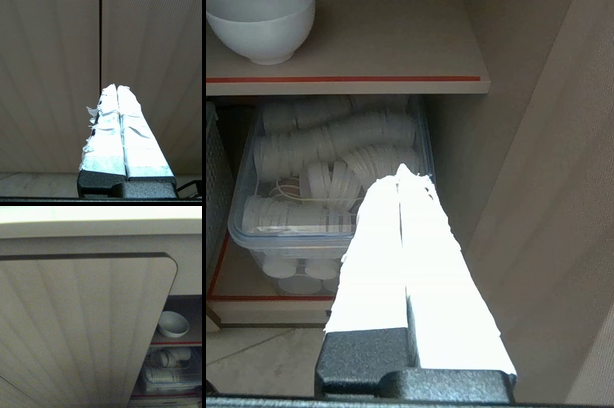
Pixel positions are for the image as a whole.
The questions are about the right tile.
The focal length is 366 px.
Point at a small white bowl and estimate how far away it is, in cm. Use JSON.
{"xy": [259, 27], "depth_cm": 34.5}
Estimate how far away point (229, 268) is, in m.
0.72
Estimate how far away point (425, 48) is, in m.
0.42
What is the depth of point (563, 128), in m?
0.24
